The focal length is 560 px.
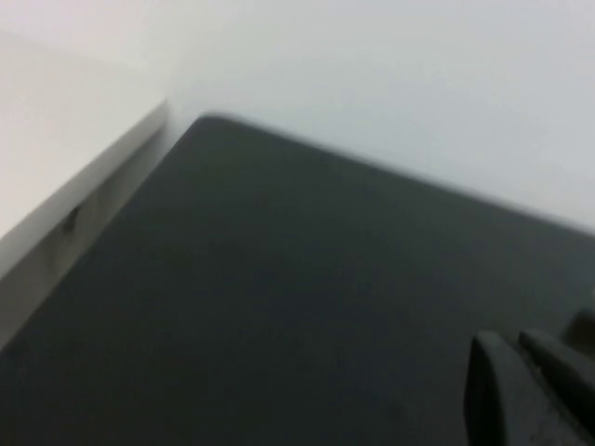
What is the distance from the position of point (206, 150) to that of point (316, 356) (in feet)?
0.833

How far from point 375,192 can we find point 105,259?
28.9 cm

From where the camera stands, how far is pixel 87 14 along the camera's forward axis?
0.550 metres

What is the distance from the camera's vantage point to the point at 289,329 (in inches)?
14.01

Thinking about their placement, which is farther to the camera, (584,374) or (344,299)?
(344,299)

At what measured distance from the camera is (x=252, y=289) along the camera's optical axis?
0.377 m

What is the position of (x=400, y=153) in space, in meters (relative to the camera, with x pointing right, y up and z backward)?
(0.106, 0.082, -0.566)

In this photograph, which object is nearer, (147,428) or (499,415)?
(499,415)

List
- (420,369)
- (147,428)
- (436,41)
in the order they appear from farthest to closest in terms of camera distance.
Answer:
(436,41) > (420,369) > (147,428)

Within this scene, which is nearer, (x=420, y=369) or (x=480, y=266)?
(x=420, y=369)

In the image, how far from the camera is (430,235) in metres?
0.524

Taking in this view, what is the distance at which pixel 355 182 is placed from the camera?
0.564 metres

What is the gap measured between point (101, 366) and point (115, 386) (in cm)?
1.5

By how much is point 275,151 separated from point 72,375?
0.335 m

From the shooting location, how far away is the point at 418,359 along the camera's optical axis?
0.372 metres

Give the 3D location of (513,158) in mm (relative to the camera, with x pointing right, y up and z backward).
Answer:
(210, 74, -543)

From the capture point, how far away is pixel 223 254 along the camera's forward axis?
0.400m

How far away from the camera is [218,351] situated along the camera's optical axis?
12.67 inches

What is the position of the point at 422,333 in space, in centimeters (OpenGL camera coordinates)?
(9.0, -6.9, -39.8)

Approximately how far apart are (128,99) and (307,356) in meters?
0.354

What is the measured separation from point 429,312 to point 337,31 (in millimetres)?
266

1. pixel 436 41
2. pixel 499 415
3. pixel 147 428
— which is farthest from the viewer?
pixel 436 41

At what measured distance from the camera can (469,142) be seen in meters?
0.543
